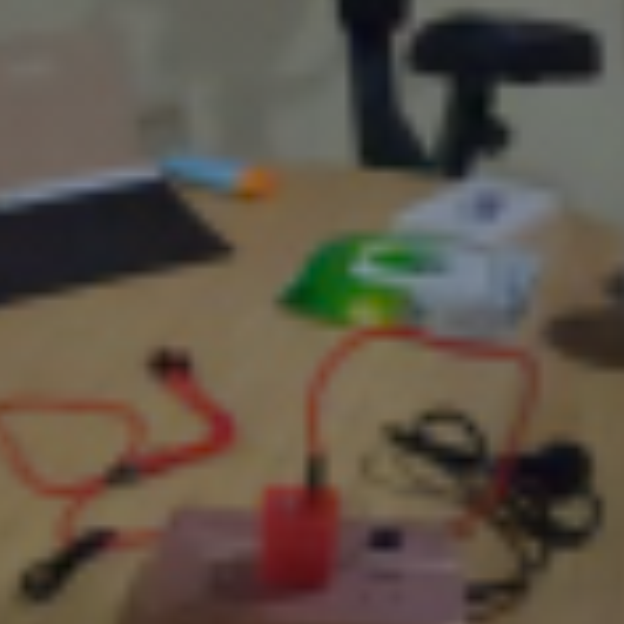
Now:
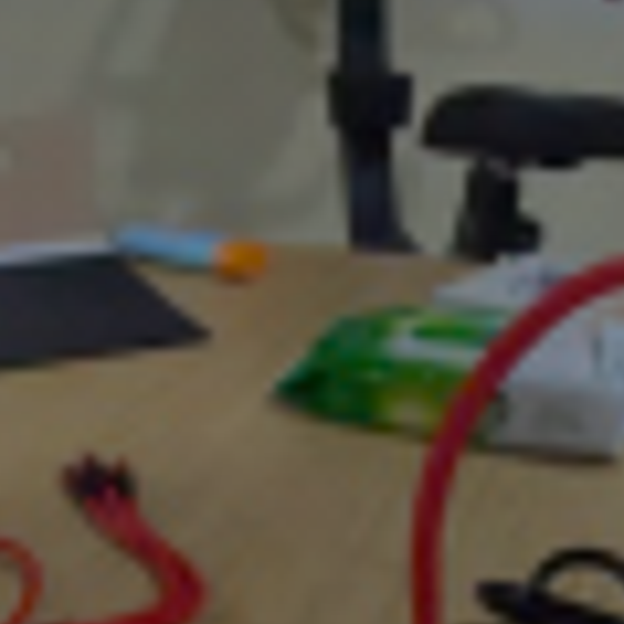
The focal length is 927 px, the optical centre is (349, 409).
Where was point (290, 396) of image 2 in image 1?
[291, 302]
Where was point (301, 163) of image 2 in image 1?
[313, 49]
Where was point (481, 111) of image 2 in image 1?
[458, 38]
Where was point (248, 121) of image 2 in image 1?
[265, 11]
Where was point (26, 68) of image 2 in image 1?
out of view
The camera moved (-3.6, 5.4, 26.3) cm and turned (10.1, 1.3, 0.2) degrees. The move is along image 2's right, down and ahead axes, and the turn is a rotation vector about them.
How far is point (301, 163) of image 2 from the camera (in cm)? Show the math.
Same point in image 1: (313, 49)
Lens distortion: too large to triangulate
Depth by eye ≈ 209.7 cm
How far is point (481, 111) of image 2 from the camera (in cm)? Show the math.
Same point in image 1: (458, 38)
Lens distortion: too large to triangulate
Depth by eye ≈ 107.3 cm
